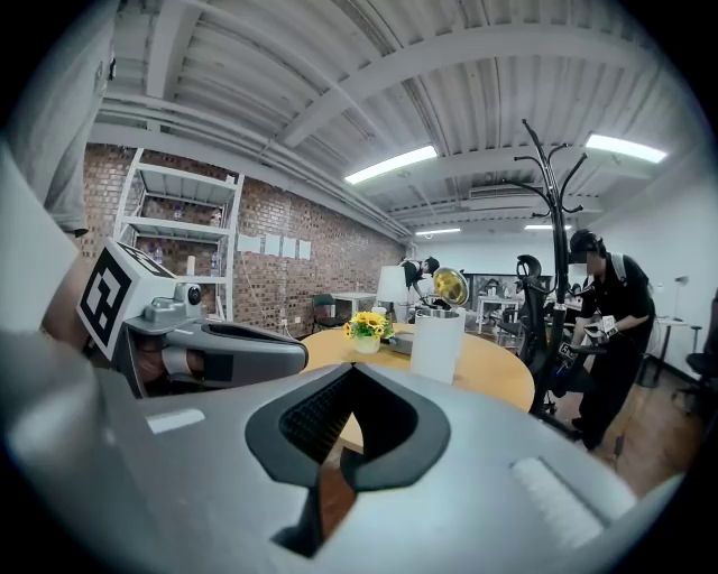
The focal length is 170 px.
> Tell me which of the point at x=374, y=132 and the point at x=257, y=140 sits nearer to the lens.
the point at x=257, y=140
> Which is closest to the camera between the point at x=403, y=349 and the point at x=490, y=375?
the point at x=490, y=375
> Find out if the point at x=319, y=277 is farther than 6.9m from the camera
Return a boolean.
false
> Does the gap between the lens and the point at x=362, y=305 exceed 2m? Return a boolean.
true
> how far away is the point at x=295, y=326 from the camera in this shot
2.55m
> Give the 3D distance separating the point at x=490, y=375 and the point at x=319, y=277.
2.74m
